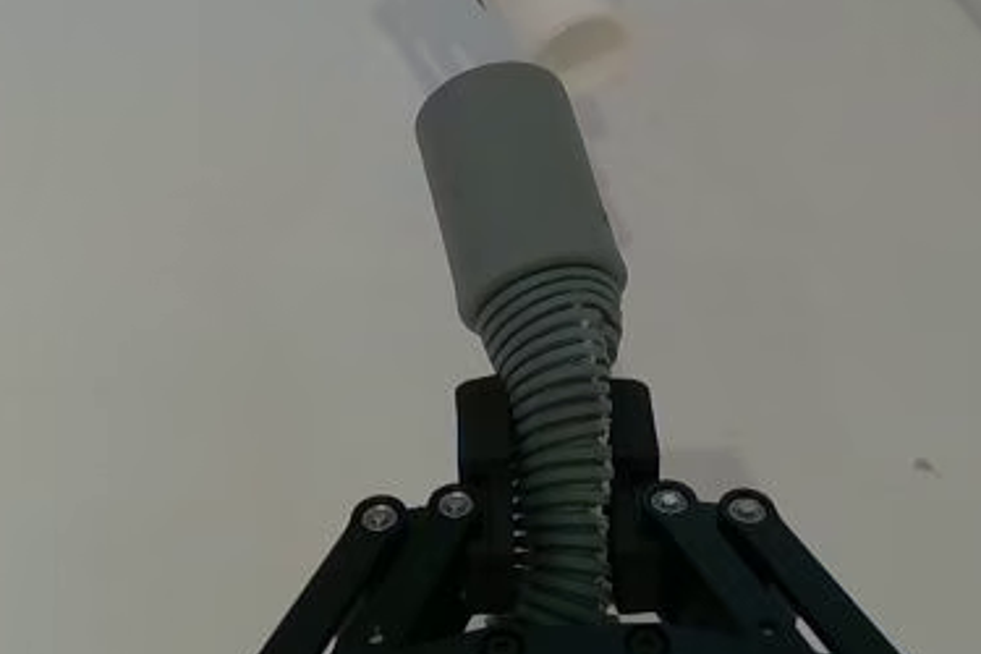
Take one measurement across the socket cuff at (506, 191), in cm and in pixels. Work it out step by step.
Real size ≈ 2.7 cm
Opposite edges: (437, 213), (590, 167)
Size in the image = sqrt((590 - 437)^2 + (213 - 167)^2) = 160 px
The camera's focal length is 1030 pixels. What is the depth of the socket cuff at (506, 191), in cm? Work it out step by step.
Distance = focal length * real size / size in the image = 1030 * 2.7 / 160 = 17.4 cm
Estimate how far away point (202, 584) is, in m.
0.261
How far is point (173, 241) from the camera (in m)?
0.328
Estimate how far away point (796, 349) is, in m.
0.366
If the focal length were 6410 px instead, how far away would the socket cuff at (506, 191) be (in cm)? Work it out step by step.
Distance = focal length * real size / size in the image = 6410 * 2.7 / 160 = 108.2 cm
